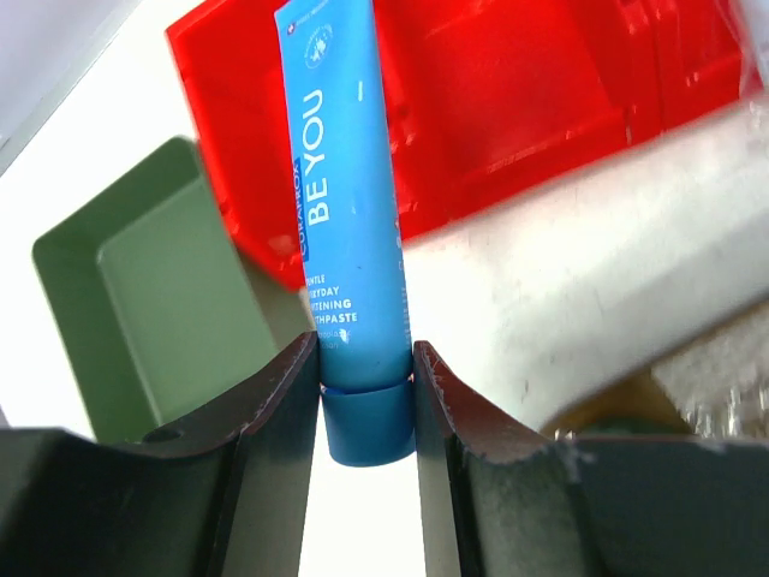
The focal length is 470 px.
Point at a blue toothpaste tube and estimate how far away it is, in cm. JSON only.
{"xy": [343, 180], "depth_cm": 13.5}
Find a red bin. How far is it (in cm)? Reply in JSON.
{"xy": [516, 109], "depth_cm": 29.5}
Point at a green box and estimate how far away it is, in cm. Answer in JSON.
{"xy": [144, 289], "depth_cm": 41.3}
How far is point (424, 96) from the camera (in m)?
0.31
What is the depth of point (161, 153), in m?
0.33
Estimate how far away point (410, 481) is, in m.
0.34
